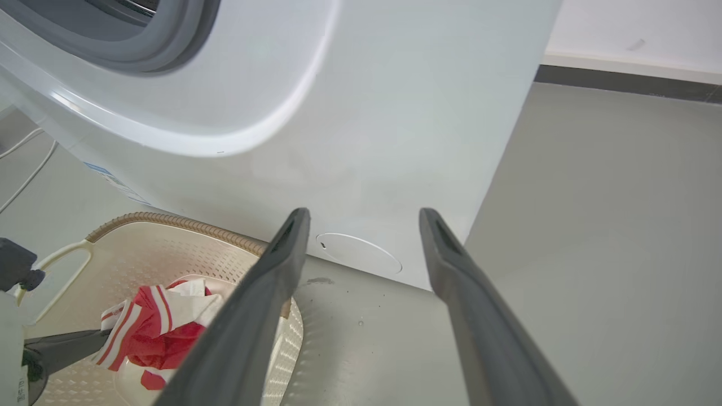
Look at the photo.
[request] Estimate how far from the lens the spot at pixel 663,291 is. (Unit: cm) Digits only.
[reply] 35.8
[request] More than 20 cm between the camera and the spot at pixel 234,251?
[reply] yep
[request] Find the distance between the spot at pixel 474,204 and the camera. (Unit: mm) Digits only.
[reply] 199
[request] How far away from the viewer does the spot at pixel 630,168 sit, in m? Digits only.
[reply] 0.483
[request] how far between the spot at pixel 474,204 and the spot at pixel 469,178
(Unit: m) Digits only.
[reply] 0.029
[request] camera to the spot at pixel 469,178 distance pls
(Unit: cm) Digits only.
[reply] 17.9
